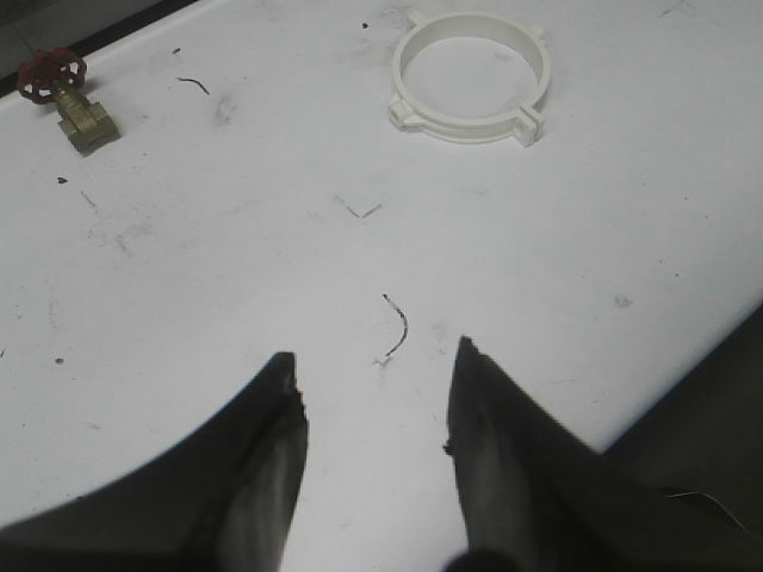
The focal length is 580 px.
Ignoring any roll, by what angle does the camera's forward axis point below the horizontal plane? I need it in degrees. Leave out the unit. 63
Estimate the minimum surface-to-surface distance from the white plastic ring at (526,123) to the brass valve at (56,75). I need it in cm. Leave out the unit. 20.6
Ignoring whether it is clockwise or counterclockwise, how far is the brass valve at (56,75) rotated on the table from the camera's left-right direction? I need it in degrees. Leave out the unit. 46
